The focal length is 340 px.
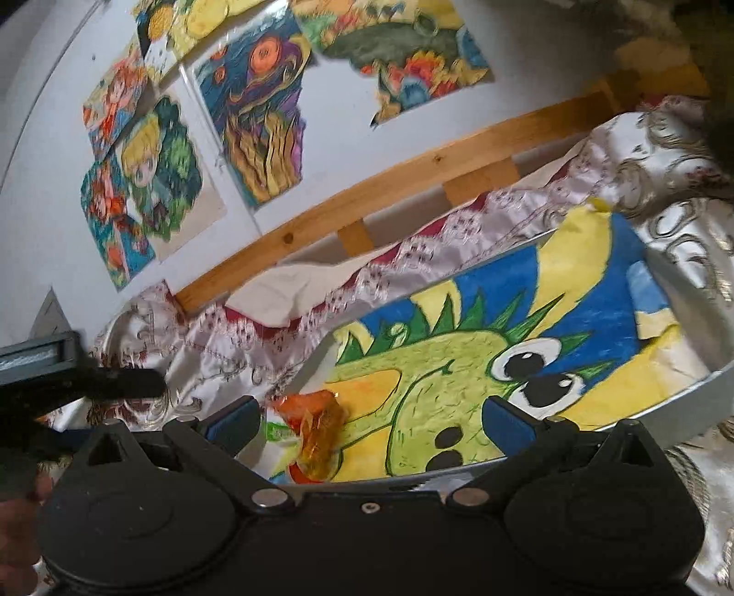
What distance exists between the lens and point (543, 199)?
14.21 inches

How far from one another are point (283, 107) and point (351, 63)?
0.152 metres

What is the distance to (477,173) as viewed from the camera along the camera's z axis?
0.473m

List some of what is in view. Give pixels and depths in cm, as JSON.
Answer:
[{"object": "snack", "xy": [317, 436], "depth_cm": 25.8}]

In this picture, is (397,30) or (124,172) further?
(124,172)

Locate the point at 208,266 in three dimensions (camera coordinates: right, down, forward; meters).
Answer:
(-0.368, -0.112, 0.710)

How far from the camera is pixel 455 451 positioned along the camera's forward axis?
0.194m

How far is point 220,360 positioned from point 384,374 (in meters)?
0.296

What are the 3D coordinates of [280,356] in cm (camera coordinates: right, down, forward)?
(-13.9, 6.2, 50.9)

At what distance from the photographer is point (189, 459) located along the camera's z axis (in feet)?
0.218

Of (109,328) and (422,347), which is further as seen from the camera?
(109,328)

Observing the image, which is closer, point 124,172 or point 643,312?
point 643,312

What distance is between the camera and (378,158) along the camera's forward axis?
55.7 cm

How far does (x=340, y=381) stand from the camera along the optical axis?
377mm

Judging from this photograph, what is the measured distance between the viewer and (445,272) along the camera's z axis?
420mm

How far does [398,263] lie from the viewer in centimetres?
44.8

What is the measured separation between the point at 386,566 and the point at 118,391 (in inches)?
6.44

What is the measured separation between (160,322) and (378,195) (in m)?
0.475
